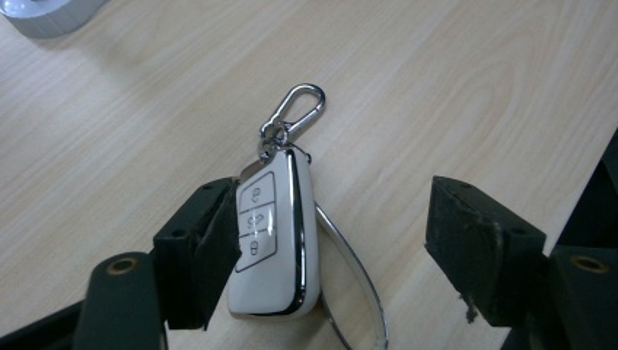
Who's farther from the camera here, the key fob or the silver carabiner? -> the silver carabiner
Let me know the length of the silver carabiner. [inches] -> about 2.0 inches
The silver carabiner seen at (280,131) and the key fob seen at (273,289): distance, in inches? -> about 3.2 inches
